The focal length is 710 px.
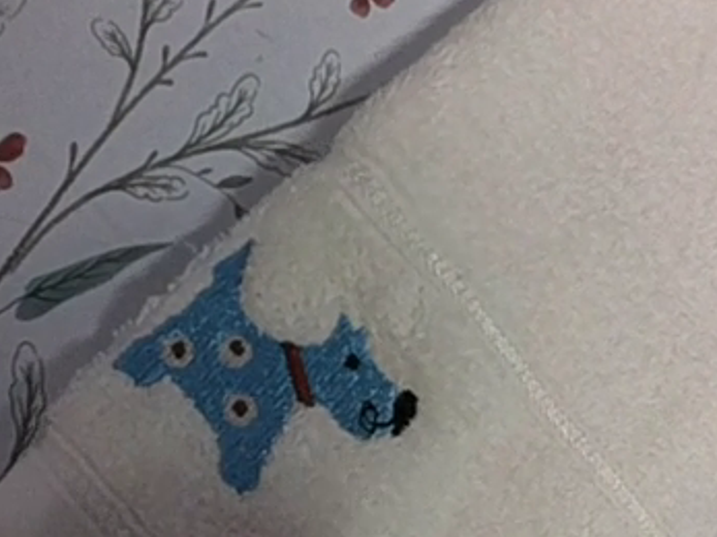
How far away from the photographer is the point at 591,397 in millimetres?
139

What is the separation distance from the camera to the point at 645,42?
0.159 metres

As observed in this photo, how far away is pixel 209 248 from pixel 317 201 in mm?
21

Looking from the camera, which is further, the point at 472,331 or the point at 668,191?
the point at 668,191

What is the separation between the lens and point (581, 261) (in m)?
0.143

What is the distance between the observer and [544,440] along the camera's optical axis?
0.438 ft

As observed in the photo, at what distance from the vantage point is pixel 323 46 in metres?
0.137

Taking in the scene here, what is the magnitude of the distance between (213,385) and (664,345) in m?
0.098

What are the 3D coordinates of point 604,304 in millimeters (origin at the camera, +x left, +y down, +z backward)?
(-52, 8, -143)

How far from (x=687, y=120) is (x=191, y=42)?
0.118 metres

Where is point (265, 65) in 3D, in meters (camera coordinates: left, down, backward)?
(0.018, -0.040, -0.133)

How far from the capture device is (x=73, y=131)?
12.0 centimetres

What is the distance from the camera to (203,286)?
0.121 metres

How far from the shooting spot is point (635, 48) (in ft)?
0.517

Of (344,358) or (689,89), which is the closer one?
(344,358)

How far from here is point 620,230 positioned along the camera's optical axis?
5.82 inches

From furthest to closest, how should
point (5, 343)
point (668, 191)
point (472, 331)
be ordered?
1. point (668, 191)
2. point (472, 331)
3. point (5, 343)

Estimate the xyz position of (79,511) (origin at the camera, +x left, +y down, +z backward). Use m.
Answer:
(0.047, 0.041, -0.108)

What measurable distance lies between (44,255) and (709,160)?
6.00 inches

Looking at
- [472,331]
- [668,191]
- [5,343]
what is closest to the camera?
[5,343]

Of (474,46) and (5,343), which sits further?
(474,46)

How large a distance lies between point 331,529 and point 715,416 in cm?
9.6

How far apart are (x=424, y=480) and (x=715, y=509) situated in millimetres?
82
